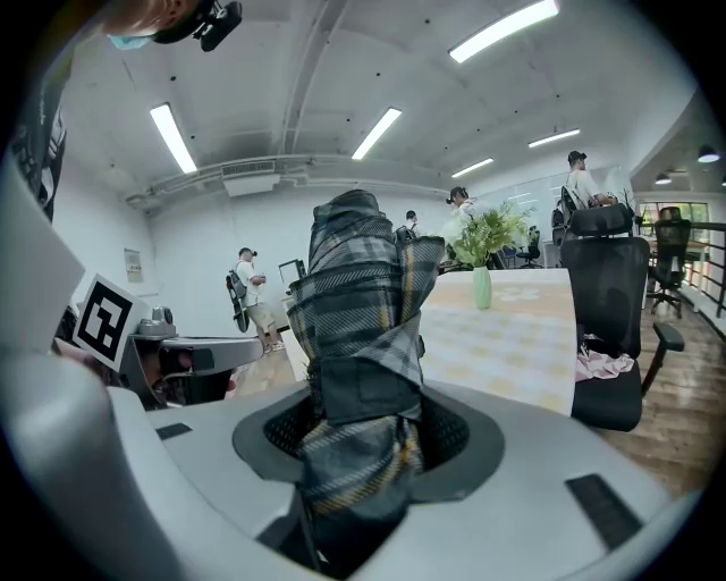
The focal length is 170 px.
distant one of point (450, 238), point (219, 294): point (219, 294)
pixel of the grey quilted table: grey quilted table not visible
